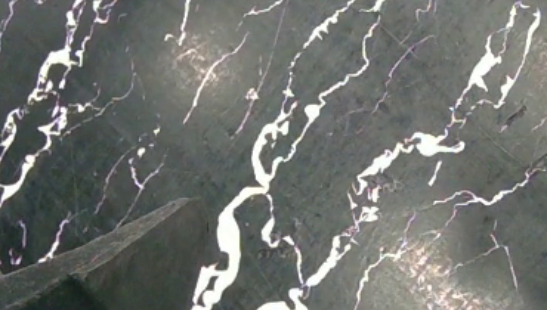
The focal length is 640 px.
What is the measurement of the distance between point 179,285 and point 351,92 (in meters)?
0.16

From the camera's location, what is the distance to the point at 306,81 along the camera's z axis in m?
0.29

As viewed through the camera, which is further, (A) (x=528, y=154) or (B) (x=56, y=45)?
(B) (x=56, y=45)

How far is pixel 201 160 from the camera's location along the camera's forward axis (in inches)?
12.57

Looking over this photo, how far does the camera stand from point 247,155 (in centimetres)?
30.7

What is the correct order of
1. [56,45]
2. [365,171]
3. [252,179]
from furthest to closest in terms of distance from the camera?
[56,45] → [252,179] → [365,171]

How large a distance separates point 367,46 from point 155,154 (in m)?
0.12

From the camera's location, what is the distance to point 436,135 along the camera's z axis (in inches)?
10.42

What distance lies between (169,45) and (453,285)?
0.18 metres

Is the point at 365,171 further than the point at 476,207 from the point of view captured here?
Yes

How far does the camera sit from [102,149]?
34.7 cm

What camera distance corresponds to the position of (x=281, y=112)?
300mm

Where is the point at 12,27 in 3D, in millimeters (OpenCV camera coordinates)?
(-137, -69, 380)

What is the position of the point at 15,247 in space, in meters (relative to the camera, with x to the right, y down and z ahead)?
(-0.130, 0.048, 0.370)

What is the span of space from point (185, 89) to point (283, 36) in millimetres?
57

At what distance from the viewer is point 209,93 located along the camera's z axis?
31.9 centimetres

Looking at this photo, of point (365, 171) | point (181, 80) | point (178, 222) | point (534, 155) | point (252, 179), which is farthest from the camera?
point (181, 80)

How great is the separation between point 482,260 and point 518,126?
2.25 inches

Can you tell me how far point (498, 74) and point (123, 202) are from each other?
7.63 inches

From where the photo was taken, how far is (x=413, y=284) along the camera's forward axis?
266mm

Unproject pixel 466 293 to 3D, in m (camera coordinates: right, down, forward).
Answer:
(0.079, 0.057, 0.255)

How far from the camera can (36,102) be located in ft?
1.21

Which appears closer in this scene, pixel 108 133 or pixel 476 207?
pixel 476 207
